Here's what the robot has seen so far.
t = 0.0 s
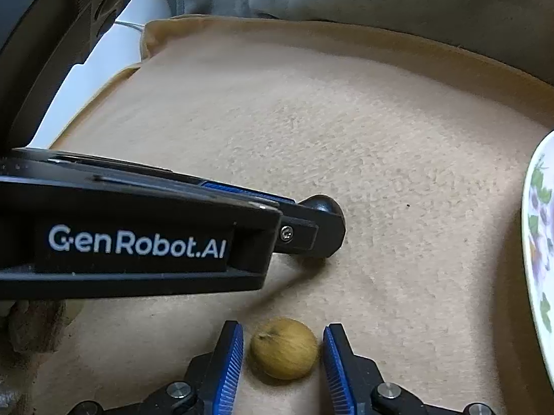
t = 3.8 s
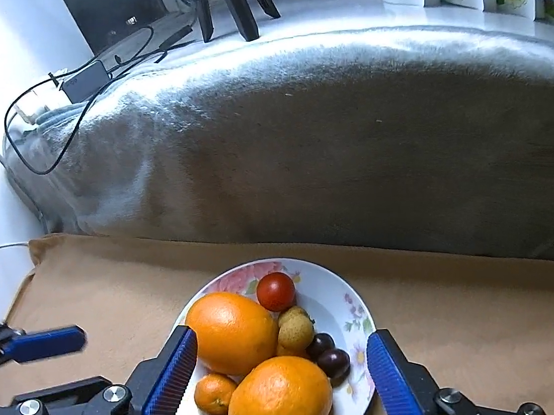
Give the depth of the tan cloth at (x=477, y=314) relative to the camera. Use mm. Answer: 214
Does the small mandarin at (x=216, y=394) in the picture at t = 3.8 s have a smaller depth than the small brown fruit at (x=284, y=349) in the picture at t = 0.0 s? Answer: no
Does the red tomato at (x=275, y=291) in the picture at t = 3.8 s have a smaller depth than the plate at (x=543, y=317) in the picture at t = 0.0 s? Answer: no
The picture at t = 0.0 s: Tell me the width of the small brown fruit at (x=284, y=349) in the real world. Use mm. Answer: 26
